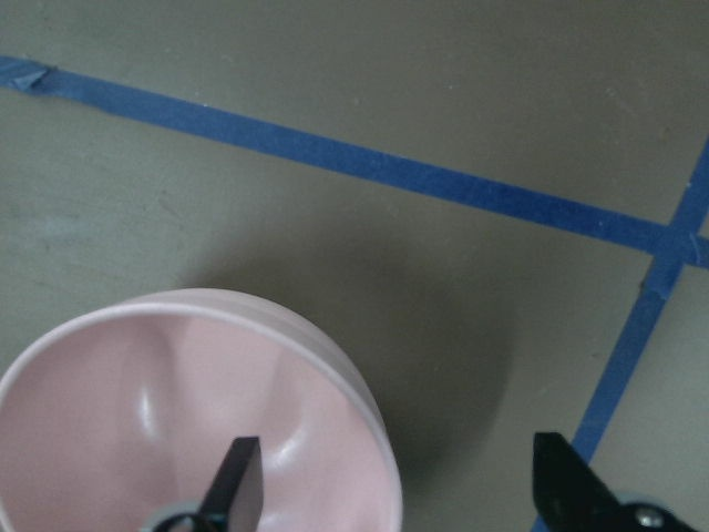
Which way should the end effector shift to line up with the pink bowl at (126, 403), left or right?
left
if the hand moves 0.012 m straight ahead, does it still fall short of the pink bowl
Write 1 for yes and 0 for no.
1
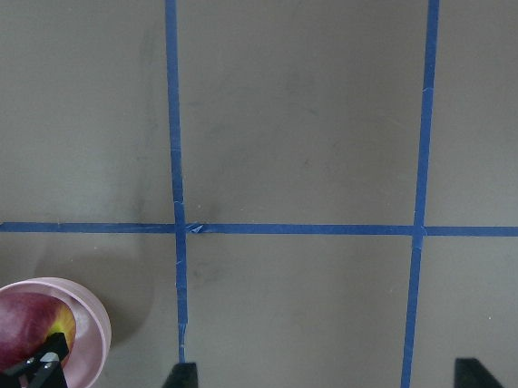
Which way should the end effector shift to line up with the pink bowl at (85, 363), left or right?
left
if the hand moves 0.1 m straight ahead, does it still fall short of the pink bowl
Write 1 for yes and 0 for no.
1
